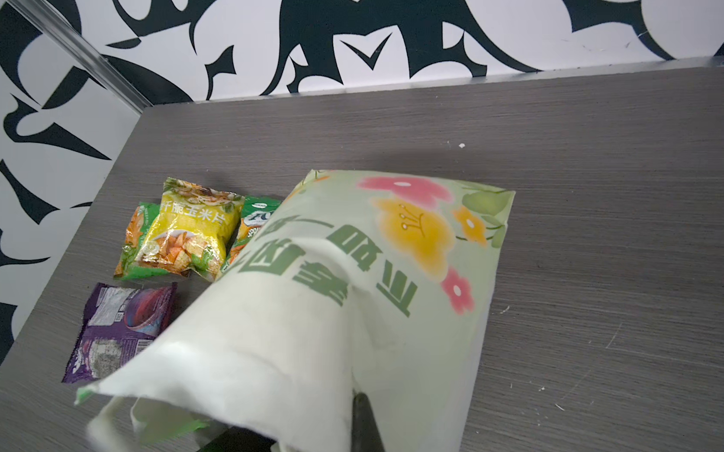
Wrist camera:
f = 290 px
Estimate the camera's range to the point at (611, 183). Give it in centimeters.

33.2

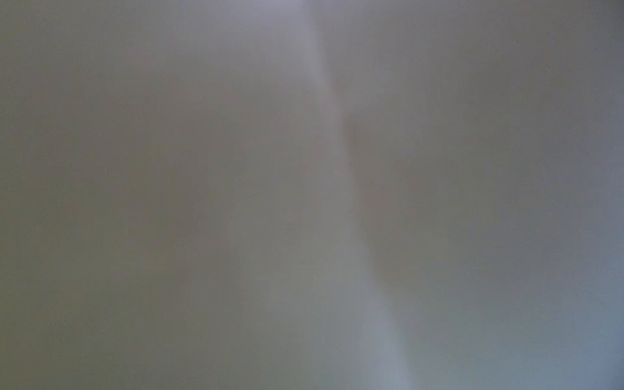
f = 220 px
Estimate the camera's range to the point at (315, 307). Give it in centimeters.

6.4

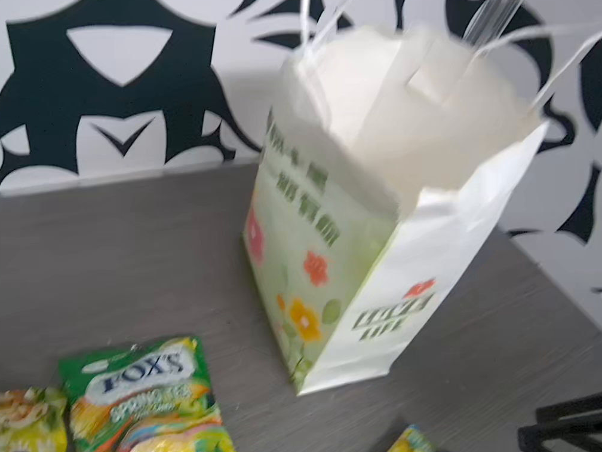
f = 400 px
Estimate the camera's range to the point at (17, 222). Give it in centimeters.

41.2

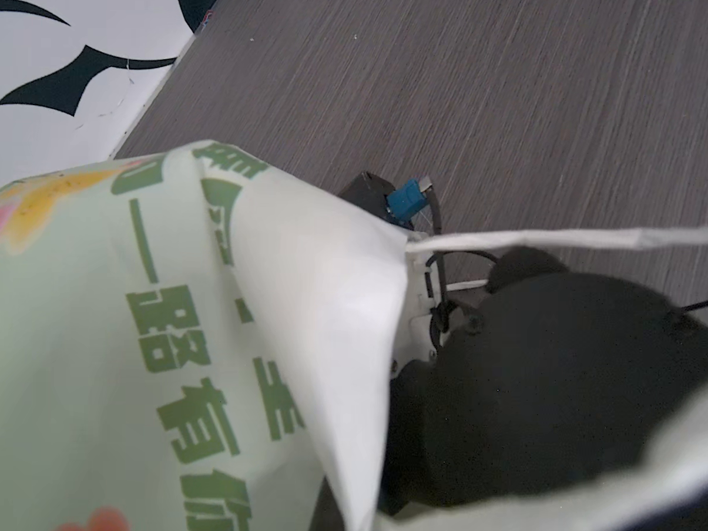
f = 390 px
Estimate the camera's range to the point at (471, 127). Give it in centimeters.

30.9

